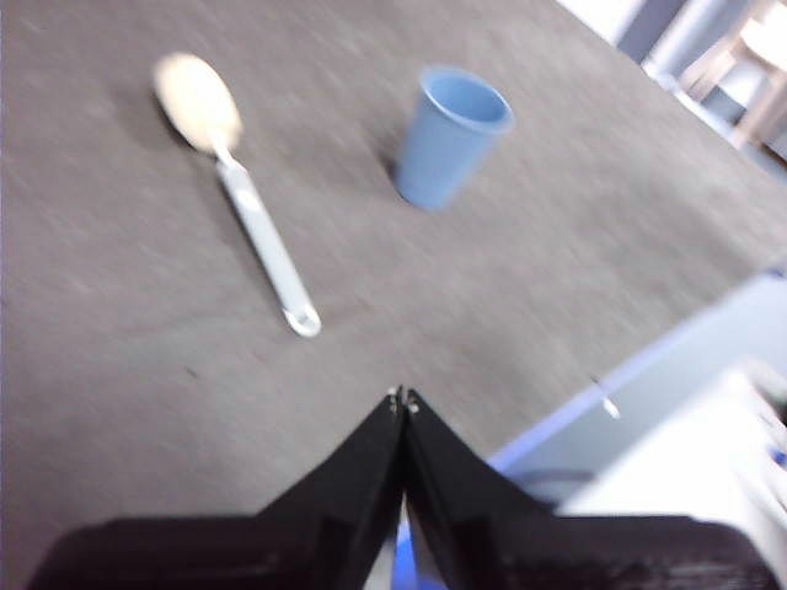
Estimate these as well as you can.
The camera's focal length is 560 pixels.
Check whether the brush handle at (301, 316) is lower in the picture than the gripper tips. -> no
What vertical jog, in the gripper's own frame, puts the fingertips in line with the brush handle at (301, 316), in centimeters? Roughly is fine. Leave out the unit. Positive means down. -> 8
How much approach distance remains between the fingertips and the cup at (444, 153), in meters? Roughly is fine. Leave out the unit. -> 0.37
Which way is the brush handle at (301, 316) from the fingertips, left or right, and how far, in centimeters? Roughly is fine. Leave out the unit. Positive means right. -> -7
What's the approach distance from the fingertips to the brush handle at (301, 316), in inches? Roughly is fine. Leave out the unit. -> 10
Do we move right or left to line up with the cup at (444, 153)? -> right
